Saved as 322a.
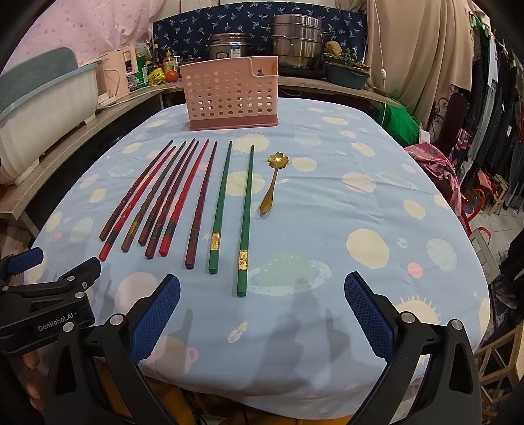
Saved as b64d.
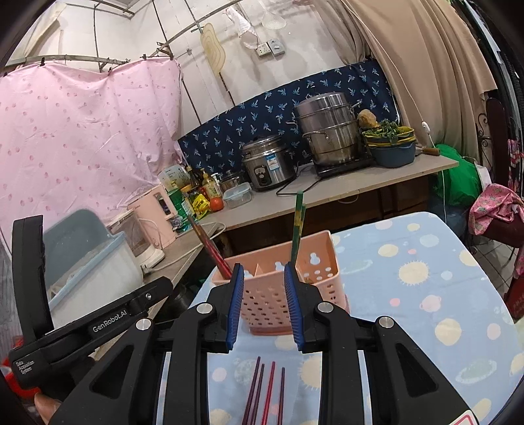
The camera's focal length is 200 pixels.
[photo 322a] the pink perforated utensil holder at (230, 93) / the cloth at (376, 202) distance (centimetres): 31.3
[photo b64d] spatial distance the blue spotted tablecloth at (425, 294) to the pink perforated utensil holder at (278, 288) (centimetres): 25.6
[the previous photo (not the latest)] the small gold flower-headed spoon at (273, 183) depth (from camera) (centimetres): 24.7
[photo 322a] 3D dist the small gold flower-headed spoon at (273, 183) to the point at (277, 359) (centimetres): 19.3
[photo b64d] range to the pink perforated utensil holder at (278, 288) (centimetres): 26.9
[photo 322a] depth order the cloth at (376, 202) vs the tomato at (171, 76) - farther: tomato
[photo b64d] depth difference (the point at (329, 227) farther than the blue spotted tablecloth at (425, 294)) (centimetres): 61.3
